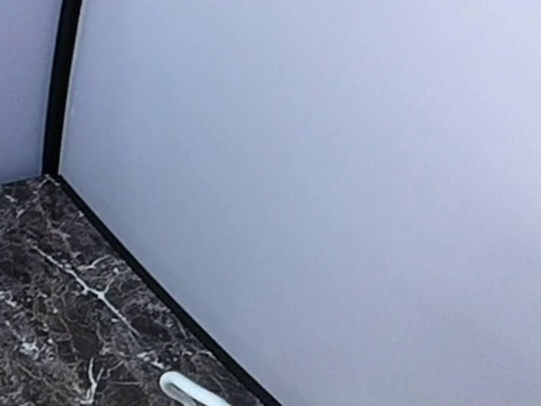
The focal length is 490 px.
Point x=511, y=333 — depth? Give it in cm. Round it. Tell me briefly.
Depth: 47 centimeters.

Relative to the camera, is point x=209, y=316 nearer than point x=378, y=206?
No.

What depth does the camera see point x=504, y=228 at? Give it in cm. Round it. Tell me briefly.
46 centimeters from the camera.

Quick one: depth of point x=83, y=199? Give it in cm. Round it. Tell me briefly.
About 97 centimeters.

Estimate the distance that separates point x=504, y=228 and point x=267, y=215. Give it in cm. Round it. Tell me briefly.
I get 31 centimeters.

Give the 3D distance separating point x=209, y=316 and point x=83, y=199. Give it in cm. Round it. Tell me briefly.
Around 40 centimeters.

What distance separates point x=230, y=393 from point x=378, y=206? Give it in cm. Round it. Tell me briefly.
Around 36 centimeters.

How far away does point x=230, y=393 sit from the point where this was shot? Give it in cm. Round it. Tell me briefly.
Depth: 69 centimeters.

